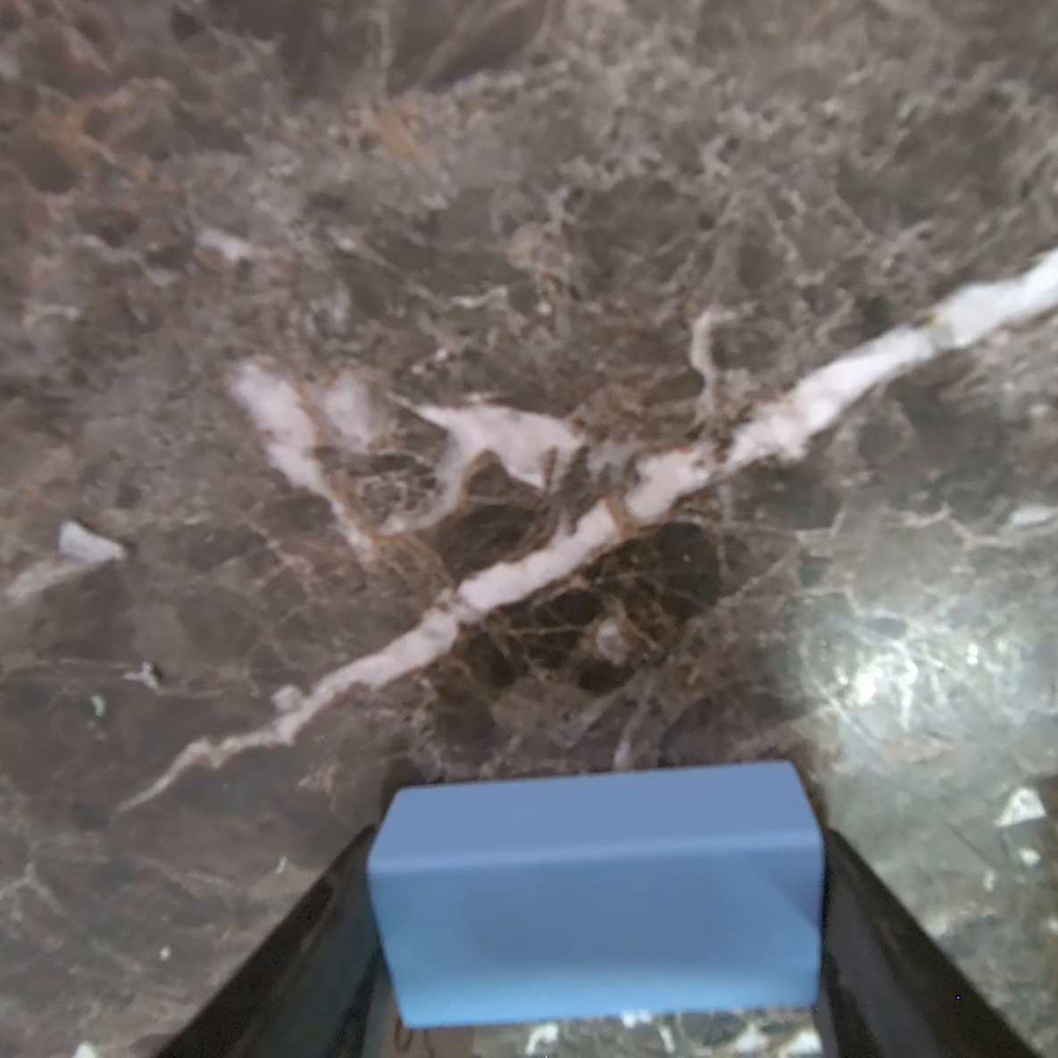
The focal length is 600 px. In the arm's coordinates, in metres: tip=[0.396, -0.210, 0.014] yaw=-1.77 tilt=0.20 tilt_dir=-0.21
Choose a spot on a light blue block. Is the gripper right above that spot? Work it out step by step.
Light blue block: at (594, 897)
Where the gripper would land: (603, 859)
Gap right in the image: about -0.001 m
Gap up in the image: about 0.009 m, ignoring height (the point only appears below the landing spot because of the viewpoint)
Image right, in the arm's axes = (cos(yaw), sin(yaw)) = (cos(-1.77), sin(-1.77)) = (-0.198, -0.980)
Image up, in the arm's axes = (-sin(yaw), cos(yaw)) = (0.980, -0.198)
Move = gap right * image right + gap up * image up = -0.001 * (-0.198, -0.980) + 0.009 * (0.980, -0.198) = (0.009, -0.001) m
Target = tip + move = (0.396, -0.210) + (0.009, -0.001) = (0.405, -0.211) m
Length of the move = sqrt(0.009^2 + (-0.001)^2) = 0.009 m
Lined up (within 0.02 m)? 0.009 < 0.02, so yes
